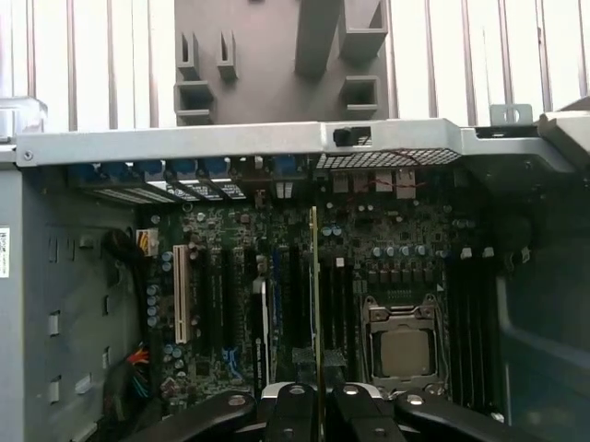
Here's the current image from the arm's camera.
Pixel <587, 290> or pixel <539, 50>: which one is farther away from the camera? pixel <539, 50>
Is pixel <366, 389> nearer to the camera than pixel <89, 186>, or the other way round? pixel <366, 389>
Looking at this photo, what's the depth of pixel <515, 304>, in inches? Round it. about 13 inches
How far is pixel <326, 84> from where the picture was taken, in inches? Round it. about 14 inches
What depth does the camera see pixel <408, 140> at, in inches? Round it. about 7 inches
